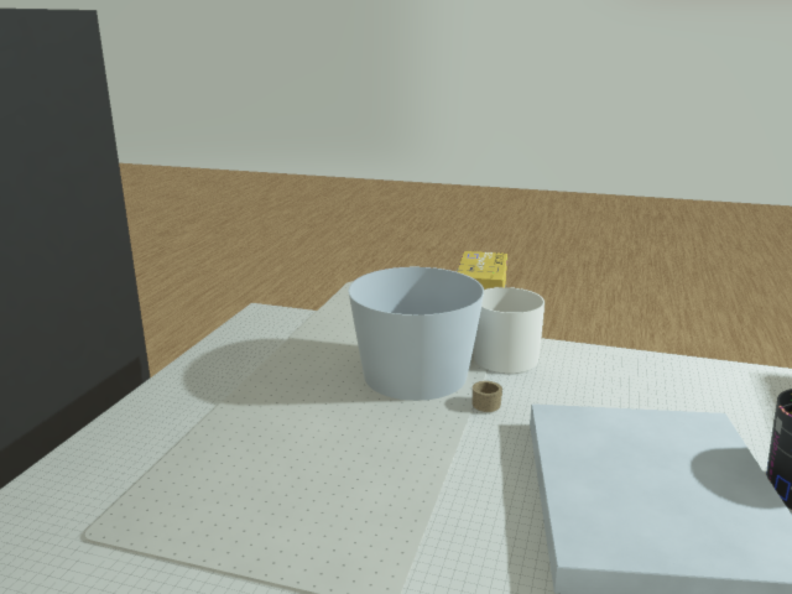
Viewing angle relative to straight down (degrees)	69
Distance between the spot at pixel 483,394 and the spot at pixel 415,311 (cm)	16.9
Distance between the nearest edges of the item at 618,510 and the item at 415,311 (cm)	9.3
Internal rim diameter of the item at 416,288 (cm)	15.0
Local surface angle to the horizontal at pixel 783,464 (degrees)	87
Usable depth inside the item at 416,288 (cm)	10.3
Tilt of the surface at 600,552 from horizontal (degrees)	0
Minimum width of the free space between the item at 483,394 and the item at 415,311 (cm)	2.3
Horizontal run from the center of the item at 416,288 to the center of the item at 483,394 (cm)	10.3
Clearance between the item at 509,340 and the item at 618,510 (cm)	11.0
